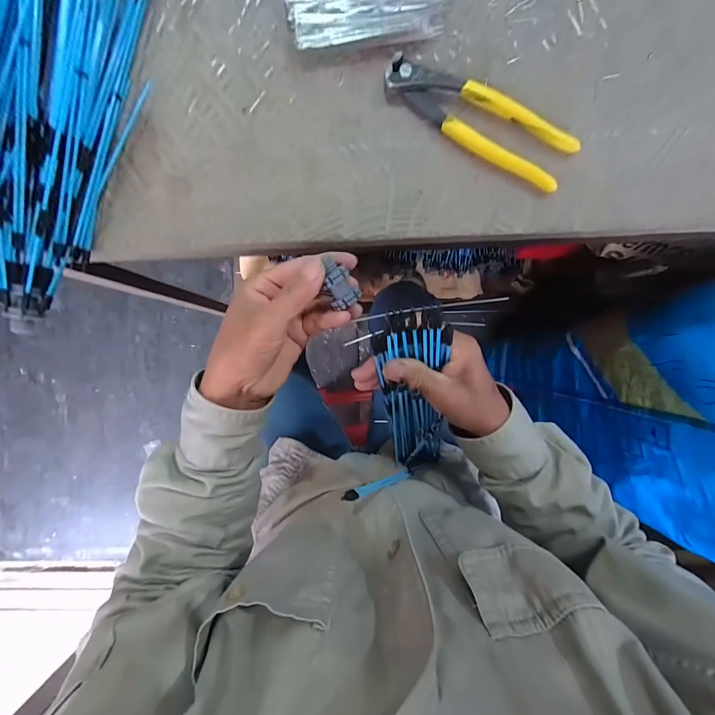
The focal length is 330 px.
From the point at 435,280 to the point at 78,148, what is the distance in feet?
2.44

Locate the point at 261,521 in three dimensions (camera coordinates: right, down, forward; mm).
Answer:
(-126, 216, 433)

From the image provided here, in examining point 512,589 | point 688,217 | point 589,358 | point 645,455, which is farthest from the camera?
point 589,358

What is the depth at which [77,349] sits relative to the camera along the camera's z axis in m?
1.05

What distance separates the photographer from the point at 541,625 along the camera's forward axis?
175mm

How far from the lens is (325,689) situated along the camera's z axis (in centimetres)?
15.0

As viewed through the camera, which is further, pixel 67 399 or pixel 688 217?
pixel 67 399

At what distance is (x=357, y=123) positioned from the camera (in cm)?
28.3

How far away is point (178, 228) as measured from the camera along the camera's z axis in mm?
284

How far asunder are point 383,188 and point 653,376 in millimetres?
436

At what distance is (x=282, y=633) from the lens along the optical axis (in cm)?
18.1

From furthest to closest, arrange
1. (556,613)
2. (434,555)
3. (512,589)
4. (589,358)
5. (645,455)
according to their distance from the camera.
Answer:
(589,358), (645,455), (434,555), (512,589), (556,613)

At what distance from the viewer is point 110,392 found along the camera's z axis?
106.8 cm

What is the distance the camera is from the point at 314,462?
0.46m

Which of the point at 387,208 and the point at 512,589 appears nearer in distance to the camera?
the point at 512,589

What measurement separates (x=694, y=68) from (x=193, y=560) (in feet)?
1.87

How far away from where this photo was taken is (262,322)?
8.62 inches

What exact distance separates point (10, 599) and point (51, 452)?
51.9 cm

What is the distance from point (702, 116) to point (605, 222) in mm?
113

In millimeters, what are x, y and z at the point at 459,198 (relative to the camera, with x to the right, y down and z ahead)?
(86, -135, 279)

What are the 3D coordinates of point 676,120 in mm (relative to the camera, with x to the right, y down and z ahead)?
(265, -197, 274)

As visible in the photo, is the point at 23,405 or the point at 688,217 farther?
the point at 23,405

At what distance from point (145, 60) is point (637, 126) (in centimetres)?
42.5
